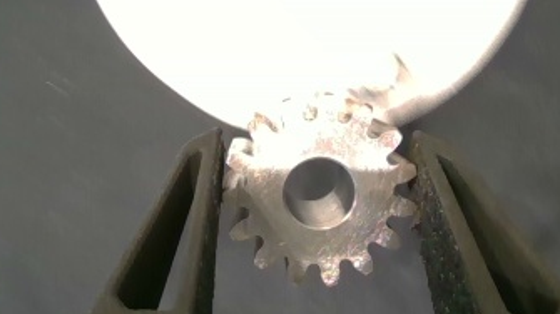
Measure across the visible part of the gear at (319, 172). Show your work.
Actual span ≈ 3.6 cm
Endpoints: (316, 265), (323, 94)
Apparent span = sqrt((323 - 316)^2 + (265 - 94)^2) = 171 px
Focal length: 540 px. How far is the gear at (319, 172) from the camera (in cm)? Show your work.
Distance = focal length * actual span / apparent span = 540 * 3.6 / 171 = 11.4 cm
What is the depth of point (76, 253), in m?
0.190
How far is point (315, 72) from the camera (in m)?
0.170
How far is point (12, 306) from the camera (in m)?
0.194
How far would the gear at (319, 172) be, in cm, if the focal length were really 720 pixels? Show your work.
Distance = focal length * actual span / apparent span = 720 * 3.6 / 171 = 15.2 cm
